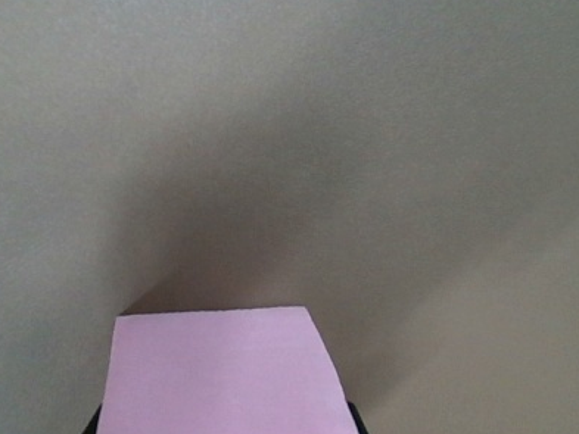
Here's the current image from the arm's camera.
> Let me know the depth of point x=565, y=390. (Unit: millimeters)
211
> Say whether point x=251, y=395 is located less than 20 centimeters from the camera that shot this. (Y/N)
Y
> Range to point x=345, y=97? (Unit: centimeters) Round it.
16
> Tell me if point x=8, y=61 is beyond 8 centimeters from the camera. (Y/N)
Y
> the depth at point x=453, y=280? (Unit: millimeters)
186
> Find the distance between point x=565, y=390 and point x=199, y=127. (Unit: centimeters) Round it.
16
